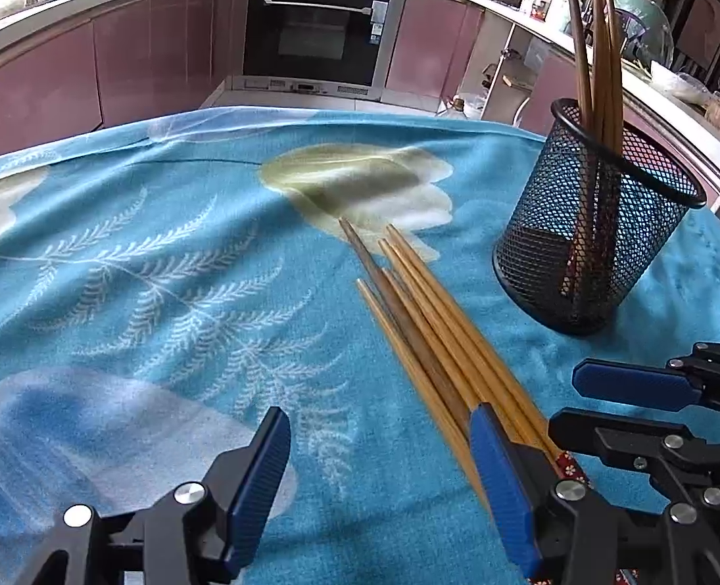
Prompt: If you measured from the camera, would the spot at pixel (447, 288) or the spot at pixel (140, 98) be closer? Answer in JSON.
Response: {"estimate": "spot at pixel (447, 288)"}

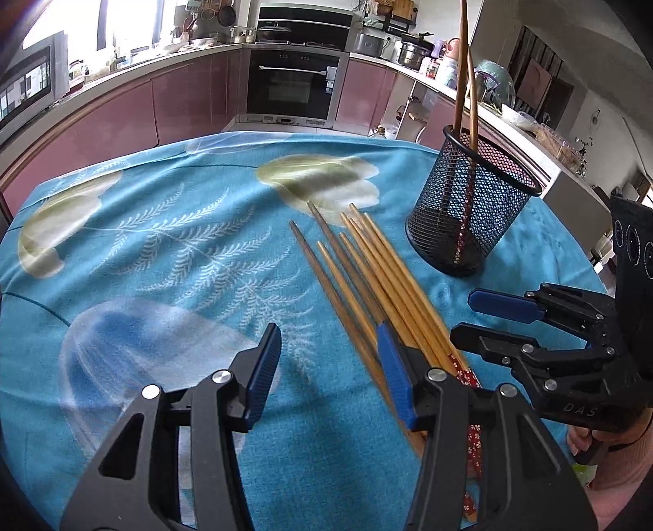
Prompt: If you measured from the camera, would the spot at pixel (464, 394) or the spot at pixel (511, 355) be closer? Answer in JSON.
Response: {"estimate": "spot at pixel (464, 394)"}

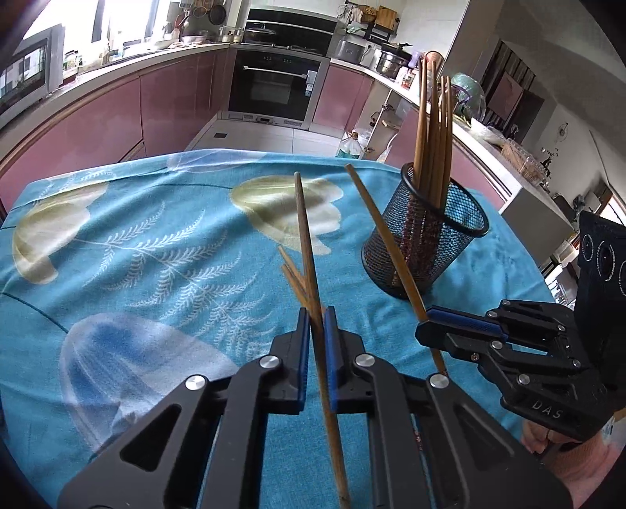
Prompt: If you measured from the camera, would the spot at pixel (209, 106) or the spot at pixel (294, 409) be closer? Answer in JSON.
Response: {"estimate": "spot at pixel (294, 409)"}

